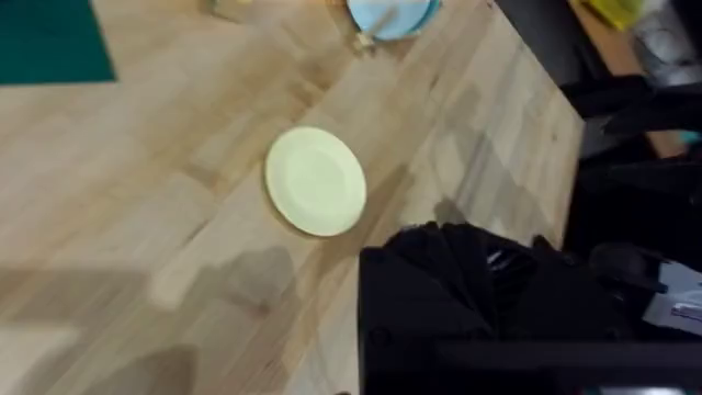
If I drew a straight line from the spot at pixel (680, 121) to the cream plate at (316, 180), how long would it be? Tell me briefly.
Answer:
roughly 34.9 cm
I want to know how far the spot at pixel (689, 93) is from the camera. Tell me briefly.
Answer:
Looks like 36.1 cm.
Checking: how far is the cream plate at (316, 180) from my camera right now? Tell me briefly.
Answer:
The depth is 40.4 cm.
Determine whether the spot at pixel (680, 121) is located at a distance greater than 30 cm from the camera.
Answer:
Yes
